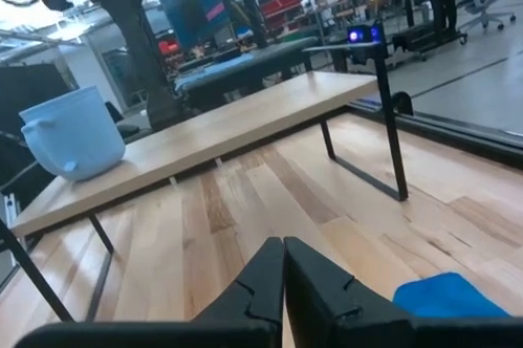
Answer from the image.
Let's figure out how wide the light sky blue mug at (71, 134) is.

Around 3.4 in, I'd say.

